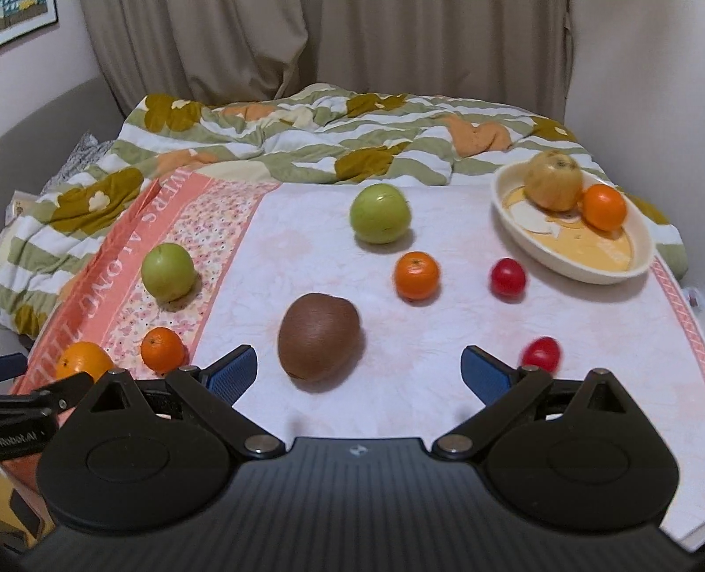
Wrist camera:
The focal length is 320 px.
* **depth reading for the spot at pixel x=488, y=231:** 12 inches
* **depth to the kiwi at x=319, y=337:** 8 inches
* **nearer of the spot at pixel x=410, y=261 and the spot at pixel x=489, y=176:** the spot at pixel x=410, y=261
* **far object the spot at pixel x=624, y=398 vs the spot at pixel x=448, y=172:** the spot at pixel x=448, y=172
